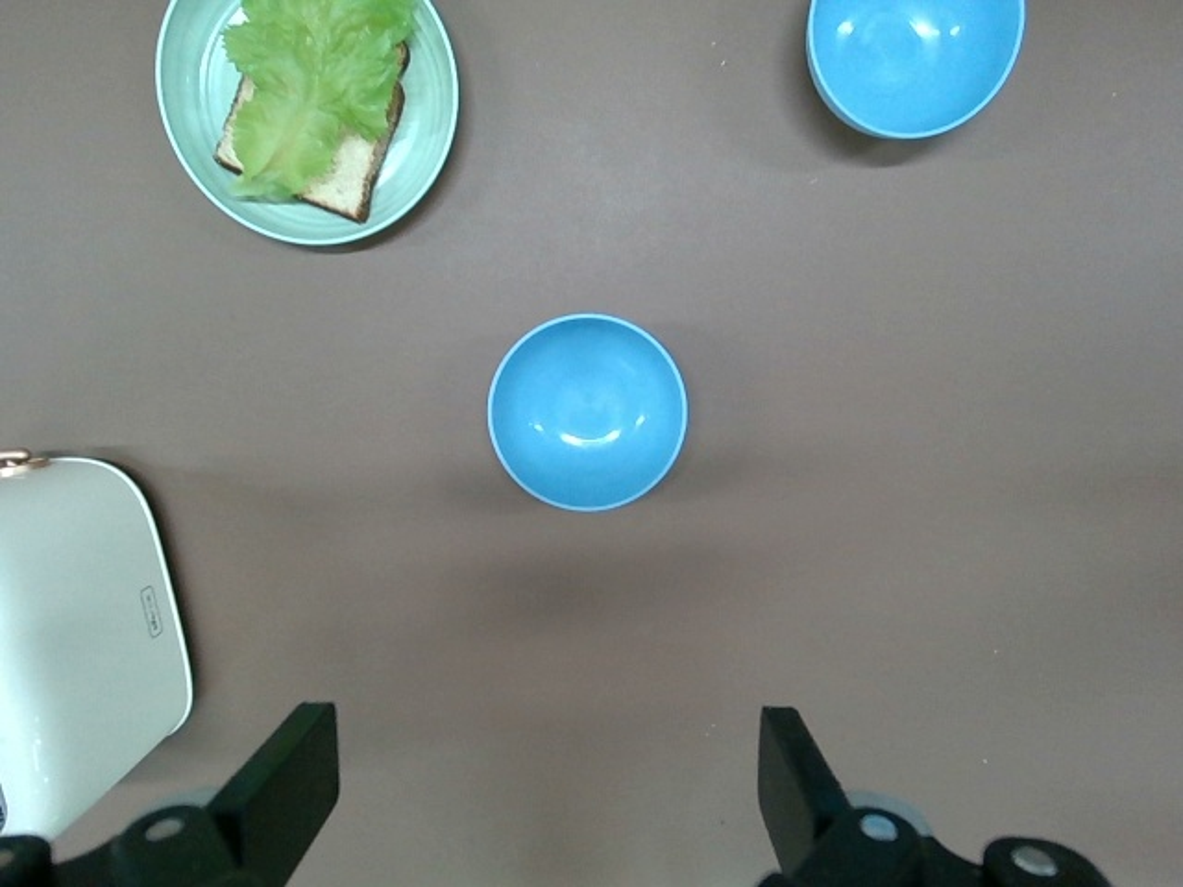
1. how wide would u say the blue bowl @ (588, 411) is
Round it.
5 in.
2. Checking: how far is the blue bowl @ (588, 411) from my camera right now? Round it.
21 in.
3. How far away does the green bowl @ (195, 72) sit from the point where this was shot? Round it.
19 in.
